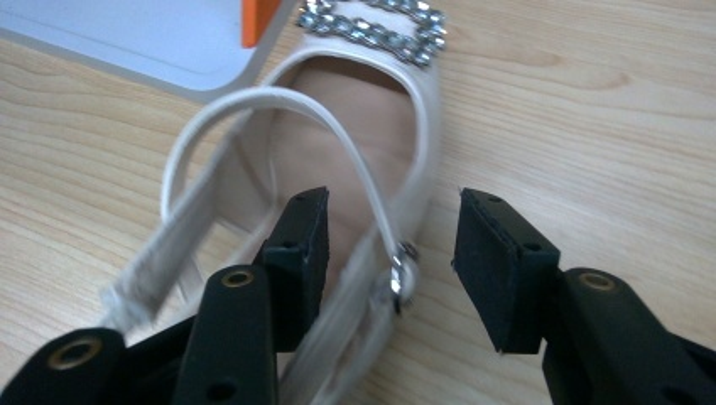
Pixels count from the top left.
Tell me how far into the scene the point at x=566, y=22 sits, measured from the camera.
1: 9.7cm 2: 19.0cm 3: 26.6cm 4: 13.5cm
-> 2
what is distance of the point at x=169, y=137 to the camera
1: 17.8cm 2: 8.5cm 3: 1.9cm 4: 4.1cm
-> 1
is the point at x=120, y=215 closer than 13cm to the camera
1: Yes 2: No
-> 2
